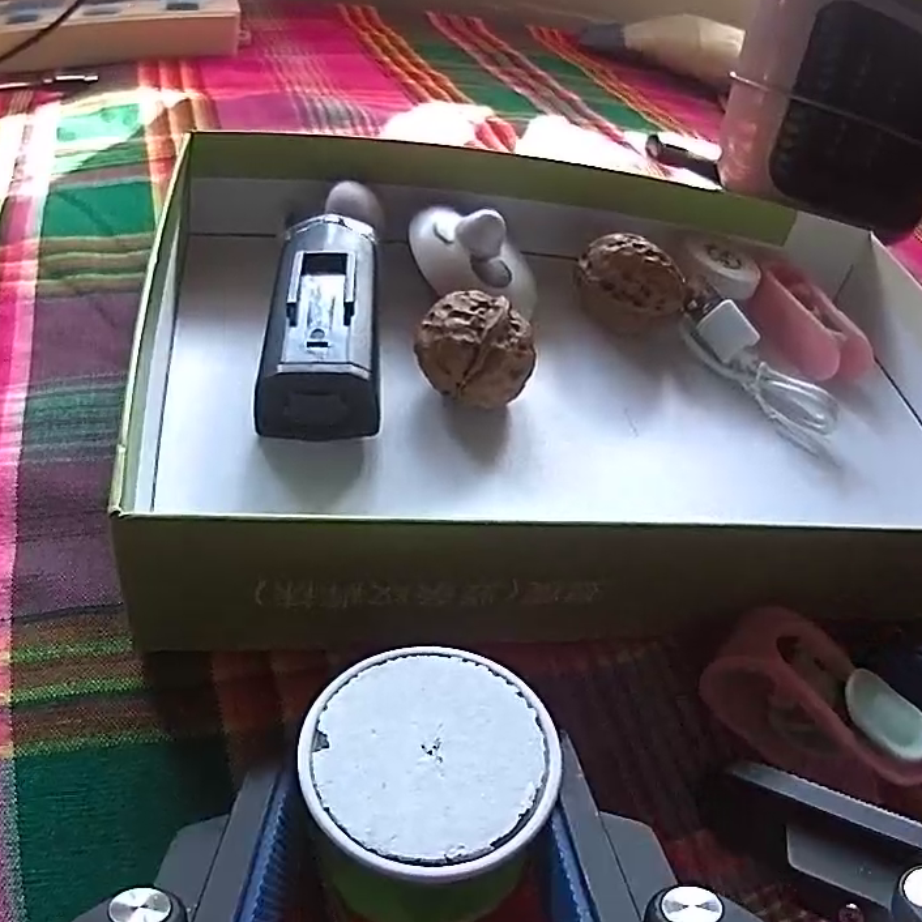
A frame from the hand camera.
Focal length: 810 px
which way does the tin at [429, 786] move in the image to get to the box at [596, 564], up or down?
up

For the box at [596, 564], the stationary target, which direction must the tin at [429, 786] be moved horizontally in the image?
right

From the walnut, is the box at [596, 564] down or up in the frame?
down

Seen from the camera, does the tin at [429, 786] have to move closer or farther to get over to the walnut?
farther

